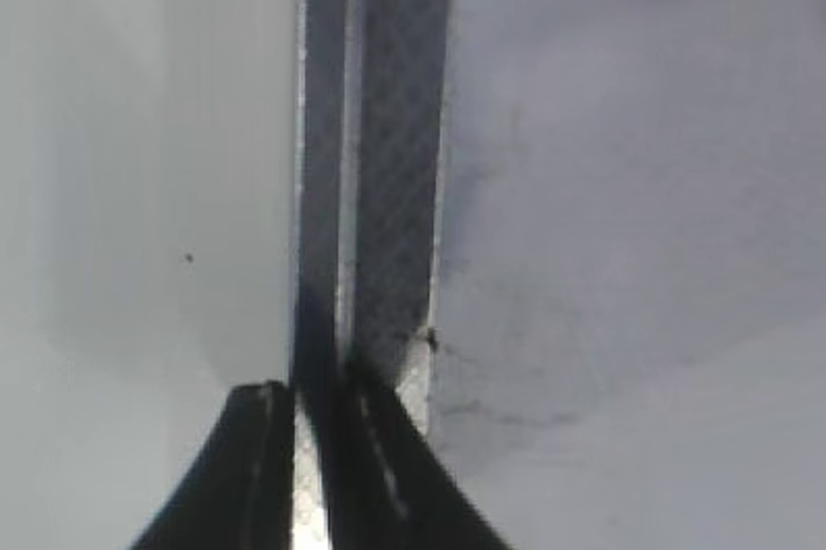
Measured sideways from the fingers, the position of the frame rail at x=391, y=40 is 0.9cm to the right.
Pointing the TCP at the frame rail at x=391, y=40 means moving it in the image up.
Moving straight along its axis, the tool tip reaches the level of the frame rail at x=391, y=40 after 2.2cm.
